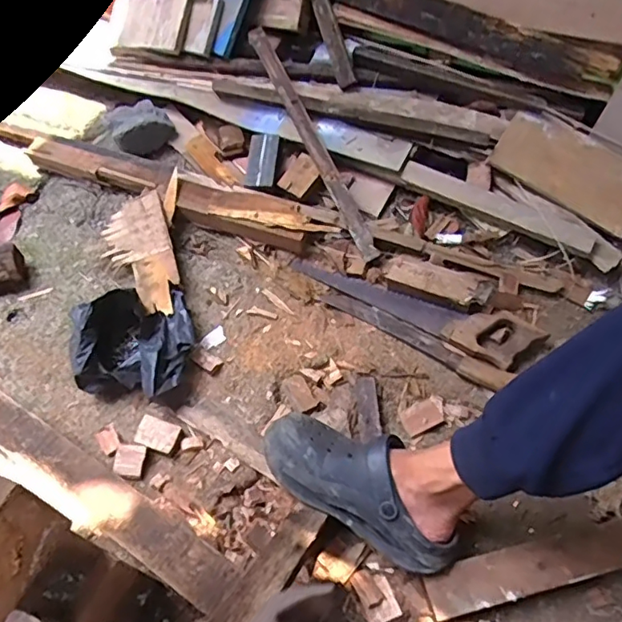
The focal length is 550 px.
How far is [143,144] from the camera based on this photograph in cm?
104.9

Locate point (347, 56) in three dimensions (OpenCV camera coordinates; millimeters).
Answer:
(69, -481, 1048)

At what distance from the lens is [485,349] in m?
0.848

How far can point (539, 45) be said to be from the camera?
39.00 inches

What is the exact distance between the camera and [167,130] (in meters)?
1.065

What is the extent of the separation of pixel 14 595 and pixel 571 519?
2.383ft

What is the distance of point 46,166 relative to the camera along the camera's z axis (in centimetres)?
104.8

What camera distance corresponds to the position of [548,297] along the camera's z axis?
920 mm

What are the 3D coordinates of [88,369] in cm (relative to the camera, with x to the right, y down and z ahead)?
(-30.7, 8.1, 76.6)

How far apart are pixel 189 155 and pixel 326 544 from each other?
0.735 m

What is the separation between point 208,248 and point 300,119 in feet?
0.942

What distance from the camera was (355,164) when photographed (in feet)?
3.264

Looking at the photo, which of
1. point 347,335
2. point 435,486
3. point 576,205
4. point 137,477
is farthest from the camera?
point 576,205

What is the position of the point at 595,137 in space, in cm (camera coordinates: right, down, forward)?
(52.1, -31.7, 101.4)

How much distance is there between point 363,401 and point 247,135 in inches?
21.81

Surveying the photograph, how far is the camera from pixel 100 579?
0.461m

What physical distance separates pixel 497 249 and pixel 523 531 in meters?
0.467

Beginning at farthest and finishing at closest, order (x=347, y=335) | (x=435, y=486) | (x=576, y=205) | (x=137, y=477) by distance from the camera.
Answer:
(x=576, y=205) → (x=347, y=335) → (x=137, y=477) → (x=435, y=486)

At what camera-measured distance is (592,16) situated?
0.929m

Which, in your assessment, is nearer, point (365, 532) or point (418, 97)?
point (365, 532)

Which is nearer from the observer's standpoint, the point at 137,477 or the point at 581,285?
the point at 137,477

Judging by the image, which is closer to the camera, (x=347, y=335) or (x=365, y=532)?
(x=365, y=532)

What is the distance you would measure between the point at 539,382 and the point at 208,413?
0.470 meters
